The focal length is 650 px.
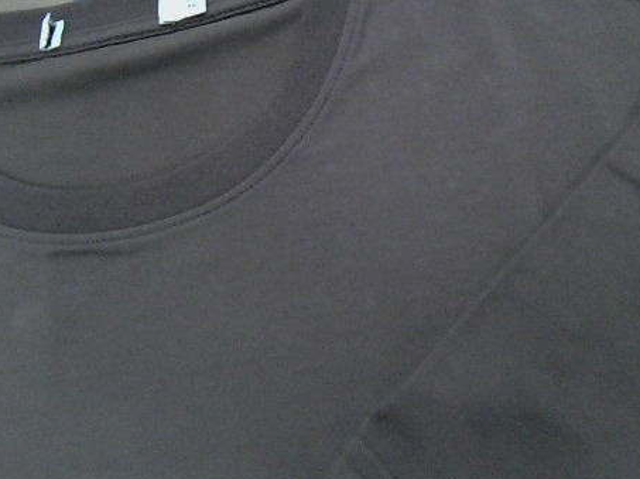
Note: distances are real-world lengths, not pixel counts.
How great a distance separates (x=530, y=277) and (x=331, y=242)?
0.06m

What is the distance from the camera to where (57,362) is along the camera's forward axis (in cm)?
22.3

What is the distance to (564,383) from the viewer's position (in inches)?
7.61

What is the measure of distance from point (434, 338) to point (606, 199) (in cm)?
6.8

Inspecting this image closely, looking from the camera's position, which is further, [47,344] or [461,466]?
[47,344]

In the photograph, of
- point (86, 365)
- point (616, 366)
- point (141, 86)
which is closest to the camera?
point (616, 366)

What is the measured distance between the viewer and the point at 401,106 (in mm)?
222

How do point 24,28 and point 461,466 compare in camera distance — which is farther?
point 24,28

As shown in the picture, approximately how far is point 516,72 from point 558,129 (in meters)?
0.02

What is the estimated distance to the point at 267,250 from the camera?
0.717 ft

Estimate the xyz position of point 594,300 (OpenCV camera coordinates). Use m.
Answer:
(0.082, 0.018, 0.197)

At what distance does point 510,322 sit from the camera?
0.20m

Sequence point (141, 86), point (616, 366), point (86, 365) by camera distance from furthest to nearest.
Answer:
point (141, 86) → point (86, 365) → point (616, 366)

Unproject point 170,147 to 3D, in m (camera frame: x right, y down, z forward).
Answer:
(-0.054, -0.033, 0.234)

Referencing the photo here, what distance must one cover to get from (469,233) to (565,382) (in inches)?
2.03

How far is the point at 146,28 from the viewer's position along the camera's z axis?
24.5 cm

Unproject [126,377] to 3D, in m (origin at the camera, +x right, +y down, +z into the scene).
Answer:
(-0.064, 0.045, 0.217)

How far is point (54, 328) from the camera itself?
0.740ft

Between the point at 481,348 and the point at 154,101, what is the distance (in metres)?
0.14

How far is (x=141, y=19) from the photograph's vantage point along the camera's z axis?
0.809ft

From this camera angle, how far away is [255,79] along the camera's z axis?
234 millimetres

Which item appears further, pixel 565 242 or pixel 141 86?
pixel 141 86

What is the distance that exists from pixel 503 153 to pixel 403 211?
3.8cm
